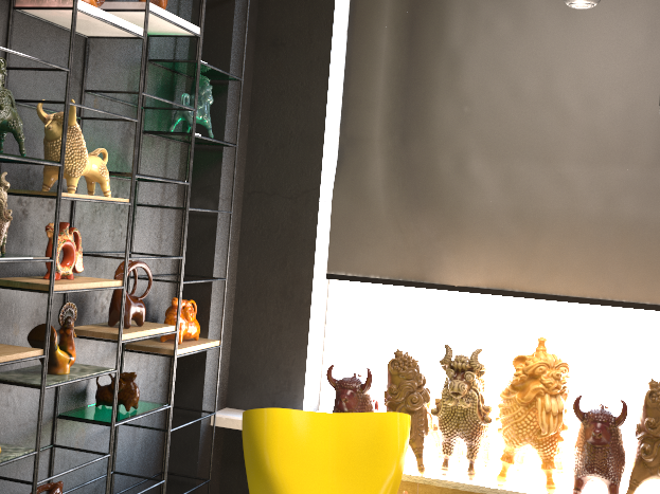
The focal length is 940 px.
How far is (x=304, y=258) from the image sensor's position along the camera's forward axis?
4.94m

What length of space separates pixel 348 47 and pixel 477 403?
199 cm

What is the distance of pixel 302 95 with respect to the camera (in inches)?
195

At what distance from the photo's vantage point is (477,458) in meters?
4.11

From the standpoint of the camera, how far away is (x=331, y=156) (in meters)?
5.04

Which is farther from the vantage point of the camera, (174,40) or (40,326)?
(174,40)

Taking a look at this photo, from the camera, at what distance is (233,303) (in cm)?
506

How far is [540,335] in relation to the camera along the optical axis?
4.85 metres

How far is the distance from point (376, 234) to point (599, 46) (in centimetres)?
144

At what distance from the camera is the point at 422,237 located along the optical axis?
4.75 m

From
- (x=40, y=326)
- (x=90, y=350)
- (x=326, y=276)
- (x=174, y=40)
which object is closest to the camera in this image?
(x=40, y=326)

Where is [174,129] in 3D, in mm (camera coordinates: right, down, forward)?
(-772, -584, 4630)

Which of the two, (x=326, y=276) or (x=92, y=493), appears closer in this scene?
(x=92, y=493)

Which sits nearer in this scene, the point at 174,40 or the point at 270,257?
the point at 174,40

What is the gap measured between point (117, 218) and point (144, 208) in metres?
0.25

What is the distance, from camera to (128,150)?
13.9ft

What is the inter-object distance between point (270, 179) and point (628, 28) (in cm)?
196

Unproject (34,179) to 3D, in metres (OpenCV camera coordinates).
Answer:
(-1.13, -0.26, 3.59)

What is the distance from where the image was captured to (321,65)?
4.92 meters

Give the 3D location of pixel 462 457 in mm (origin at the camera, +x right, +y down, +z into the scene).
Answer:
(616, 978, 4398)

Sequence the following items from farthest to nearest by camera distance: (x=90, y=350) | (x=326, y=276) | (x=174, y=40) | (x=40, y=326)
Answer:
(x=326, y=276) > (x=174, y=40) > (x=90, y=350) > (x=40, y=326)

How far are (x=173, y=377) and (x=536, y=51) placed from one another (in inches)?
92.2

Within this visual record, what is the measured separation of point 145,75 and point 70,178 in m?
1.01
